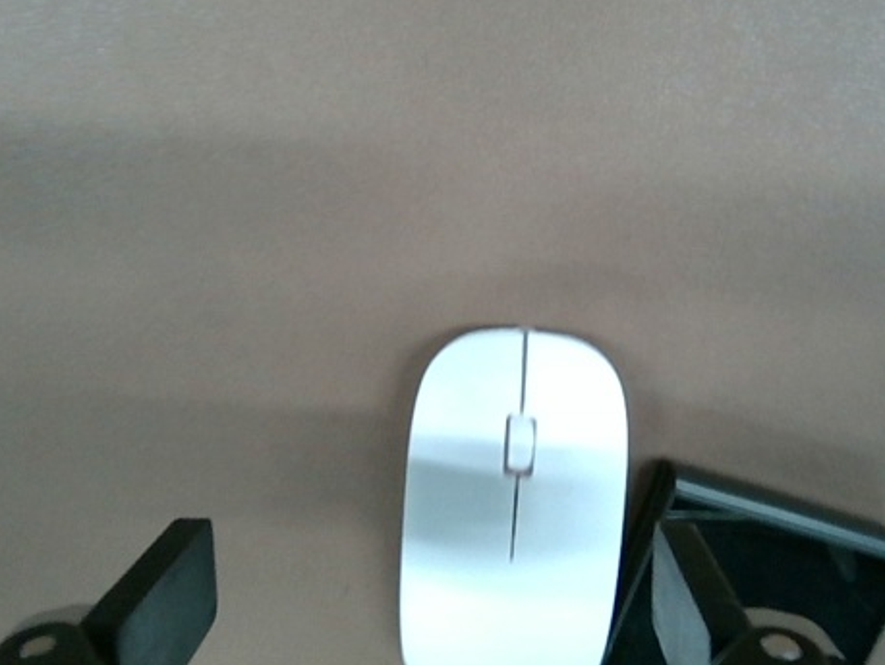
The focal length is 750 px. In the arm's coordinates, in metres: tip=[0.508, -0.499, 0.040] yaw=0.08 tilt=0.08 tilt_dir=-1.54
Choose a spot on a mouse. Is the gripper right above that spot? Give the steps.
Mouse: pixel (513, 540)
Spot straight below the gripper: (441, 508)
Error right in the picture ≈ 0.018 m
Error up in the picture ≈ -0.008 m
Picture right, in the arm's axes = (cos(yaw), sin(yaw)) = (cos(0.08), sin(0.08)) = (0.997, 0.080)
Picture up, in the arm's axes = (-sin(yaw), cos(yaw)) = (-0.080, 0.997)
Move = error right · picture right + error up · picture up = 0.018 · (0.997, 0.080) + (-0.008) · (-0.080, 0.997) = (0.019, -0.007) m
Target = tip + move = (0.508, -0.499) + (0.019, -0.007) = (0.527, -0.506) m
Length of the move = √(0.019² + (-0.007)²) = 0.02025 m
Lined up (within 0.02 m)? 0.02025 ≥ 0.02, so no
